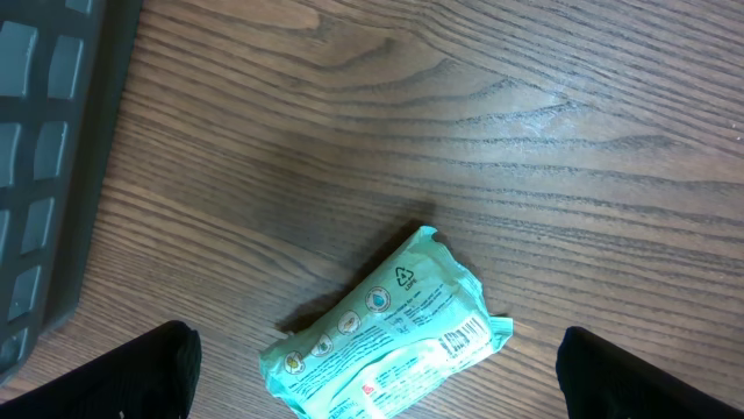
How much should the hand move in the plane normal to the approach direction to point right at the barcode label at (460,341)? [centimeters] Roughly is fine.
right 5 centimeters, then down 8 centimeters
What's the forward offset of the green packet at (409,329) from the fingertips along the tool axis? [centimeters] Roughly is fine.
8 centimeters
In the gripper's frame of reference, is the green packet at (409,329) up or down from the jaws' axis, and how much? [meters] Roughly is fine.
down 0.07 meters
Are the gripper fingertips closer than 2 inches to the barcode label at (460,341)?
no
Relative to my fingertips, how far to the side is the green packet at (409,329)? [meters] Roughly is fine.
right 0.02 meters
